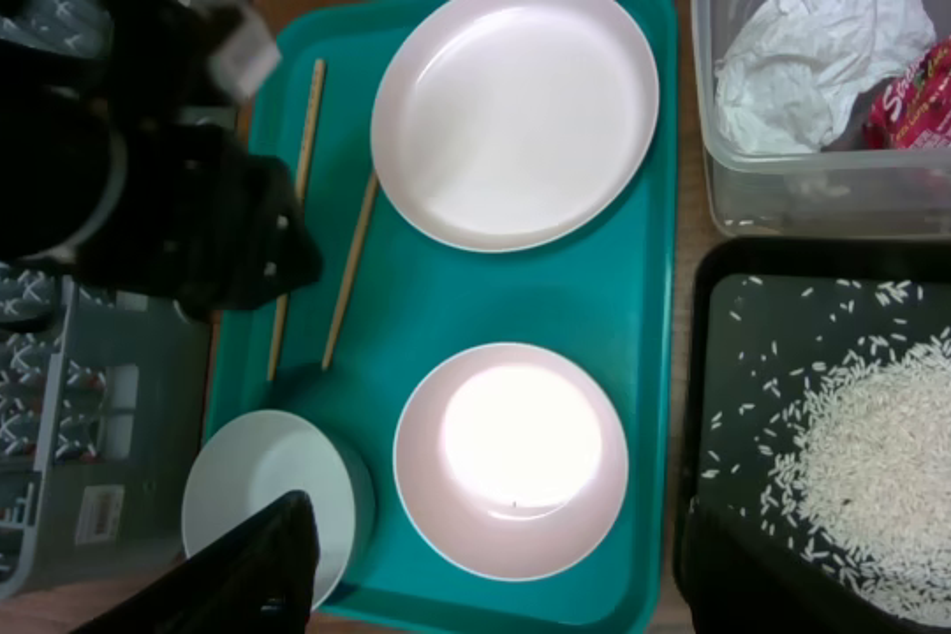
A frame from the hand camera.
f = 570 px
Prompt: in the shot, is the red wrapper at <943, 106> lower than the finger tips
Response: No.

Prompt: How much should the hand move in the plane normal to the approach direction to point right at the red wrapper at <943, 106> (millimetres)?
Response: Right 227 millimetres, up 48 millimetres.

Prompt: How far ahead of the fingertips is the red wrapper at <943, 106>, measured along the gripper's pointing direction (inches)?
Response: Approximately 9.3 inches.

